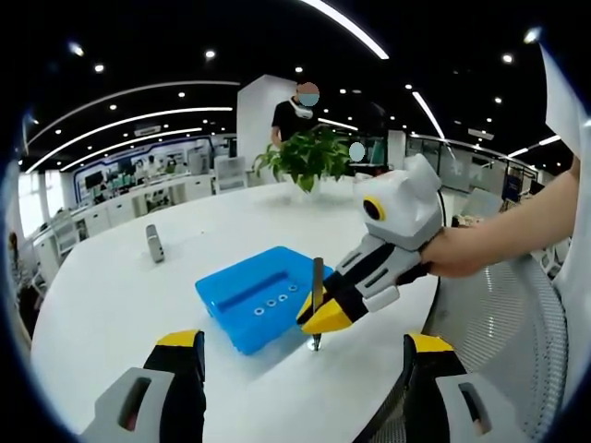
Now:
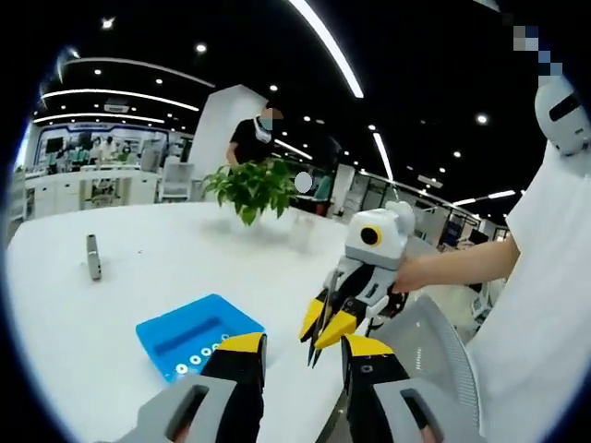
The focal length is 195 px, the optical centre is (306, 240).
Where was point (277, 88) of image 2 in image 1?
[302, 69]
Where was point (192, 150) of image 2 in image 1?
[238, 146]
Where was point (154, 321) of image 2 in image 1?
[215, 277]
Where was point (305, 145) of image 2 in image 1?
[349, 118]
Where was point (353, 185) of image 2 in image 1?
[407, 150]
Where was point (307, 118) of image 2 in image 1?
[343, 91]
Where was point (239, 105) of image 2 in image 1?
[271, 94]
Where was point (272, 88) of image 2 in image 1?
[298, 70]
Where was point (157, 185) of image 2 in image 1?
[211, 184]
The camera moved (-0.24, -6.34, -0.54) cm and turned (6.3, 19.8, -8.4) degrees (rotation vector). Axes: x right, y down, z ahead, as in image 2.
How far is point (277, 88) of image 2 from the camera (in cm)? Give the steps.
Same point in image 1: (302, 69)
Lens distortion: too large to triangulate
Estimated depth ≈ 234.1 cm
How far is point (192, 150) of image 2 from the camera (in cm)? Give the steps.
Same point in image 1: (238, 146)
Lens distortion: too large to triangulate
Estimated depth ≈ 290.1 cm
